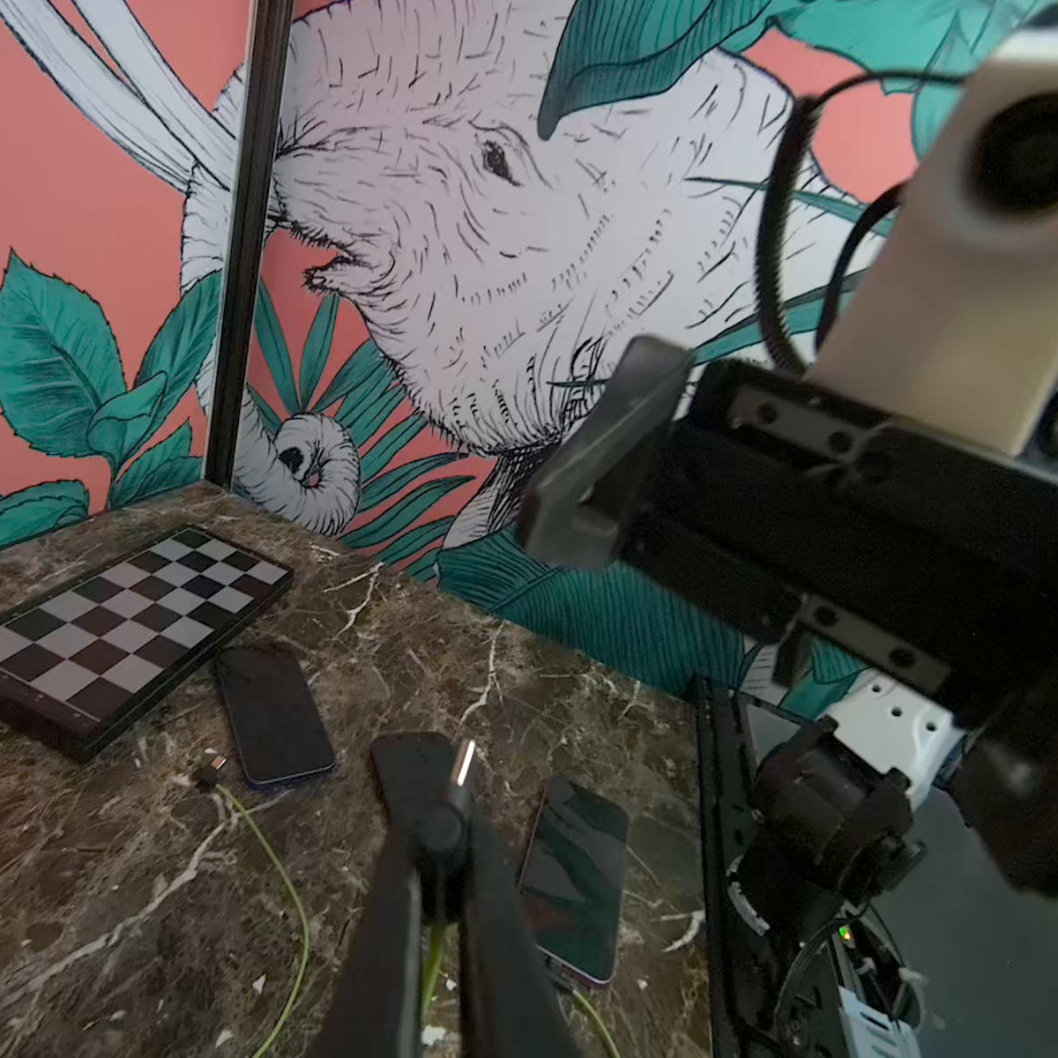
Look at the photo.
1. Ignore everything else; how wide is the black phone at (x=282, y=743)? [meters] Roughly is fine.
Best guess: 0.07 meters.
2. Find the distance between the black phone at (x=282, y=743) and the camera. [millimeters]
The camera is 473 millimeters from the black phone at (x=282, y=743).
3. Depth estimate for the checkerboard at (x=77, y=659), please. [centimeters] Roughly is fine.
46 centimeters or so.
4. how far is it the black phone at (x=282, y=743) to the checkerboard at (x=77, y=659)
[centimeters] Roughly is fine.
Looks like 17 centimeters.
